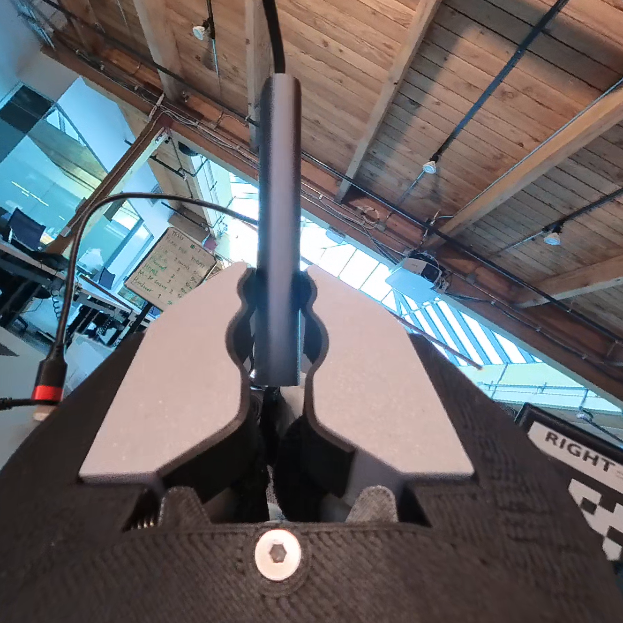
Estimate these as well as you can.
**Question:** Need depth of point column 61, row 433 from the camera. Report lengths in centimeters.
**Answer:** Approximately 6.7 centimeters.

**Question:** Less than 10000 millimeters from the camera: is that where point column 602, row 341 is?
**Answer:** Yes.

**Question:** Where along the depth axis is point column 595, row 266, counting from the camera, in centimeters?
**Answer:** Approximately 378.5 centimeters.

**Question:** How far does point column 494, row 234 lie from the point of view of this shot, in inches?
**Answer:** Approximately 162.2 inches.

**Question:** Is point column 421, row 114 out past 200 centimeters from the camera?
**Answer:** Yes.

